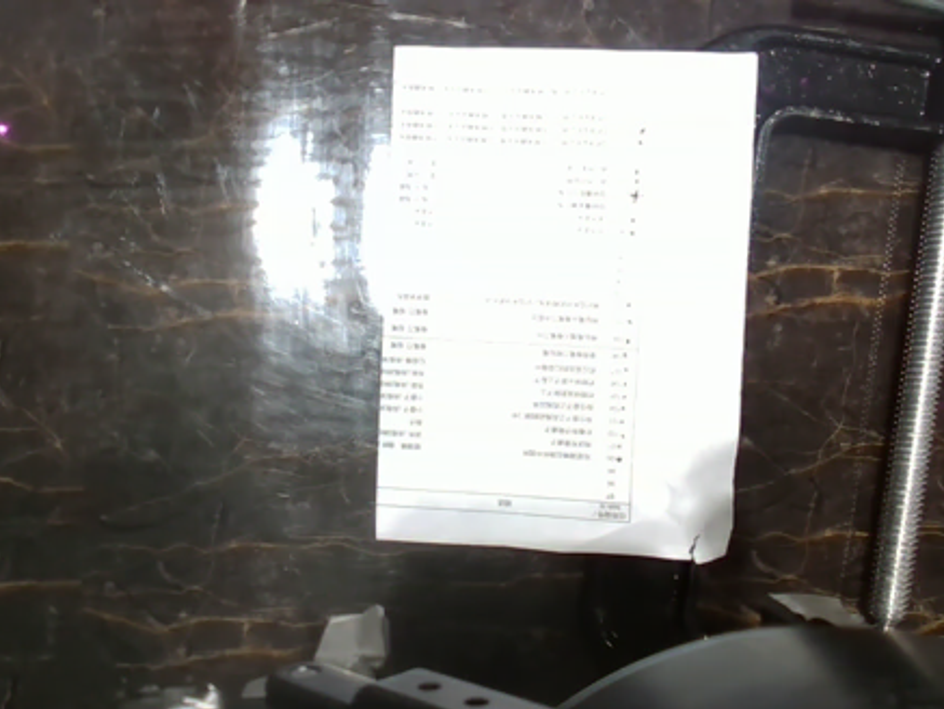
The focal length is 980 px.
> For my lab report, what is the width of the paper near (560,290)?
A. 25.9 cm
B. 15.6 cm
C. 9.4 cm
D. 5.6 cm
B
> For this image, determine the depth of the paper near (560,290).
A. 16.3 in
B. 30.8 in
A
